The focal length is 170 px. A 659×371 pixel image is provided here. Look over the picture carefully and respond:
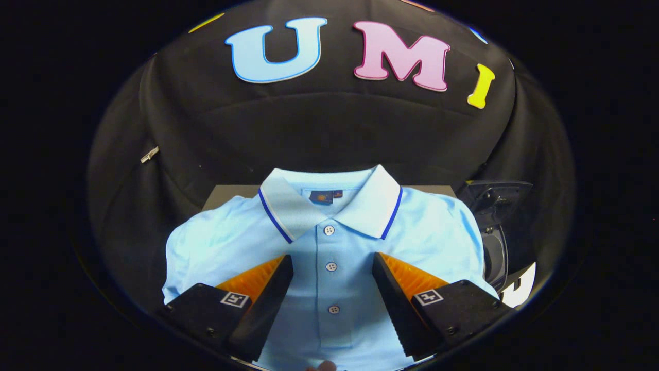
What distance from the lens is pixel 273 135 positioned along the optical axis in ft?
1.890

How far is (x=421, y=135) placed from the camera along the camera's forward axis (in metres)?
0.604

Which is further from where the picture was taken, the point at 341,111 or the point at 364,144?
the point at 364,144

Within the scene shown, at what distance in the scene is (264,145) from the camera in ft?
1.993

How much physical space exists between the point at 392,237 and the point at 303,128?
21.28 inches

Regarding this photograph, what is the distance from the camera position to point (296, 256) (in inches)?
6.00

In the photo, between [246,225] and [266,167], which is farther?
[266,167]

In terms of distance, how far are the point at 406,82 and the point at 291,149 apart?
0.531m

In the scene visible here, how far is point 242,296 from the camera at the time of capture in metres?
0.065

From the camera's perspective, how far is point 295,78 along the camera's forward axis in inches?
16.03

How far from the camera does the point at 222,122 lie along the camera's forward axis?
1.605 feet

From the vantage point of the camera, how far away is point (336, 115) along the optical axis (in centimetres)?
53.3

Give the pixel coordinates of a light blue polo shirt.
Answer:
[329, 242]

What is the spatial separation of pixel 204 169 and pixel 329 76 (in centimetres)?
74.1

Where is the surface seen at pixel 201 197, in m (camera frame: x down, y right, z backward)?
(0.036, -0.823, -0.822)

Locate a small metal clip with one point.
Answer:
(149,154)

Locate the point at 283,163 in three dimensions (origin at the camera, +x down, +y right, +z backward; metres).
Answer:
(-0.143, -0.208, -0.685)

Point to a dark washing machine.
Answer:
(495, 221)

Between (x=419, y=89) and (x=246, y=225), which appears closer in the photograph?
(x=246, y=225)

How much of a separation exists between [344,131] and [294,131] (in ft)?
0.605
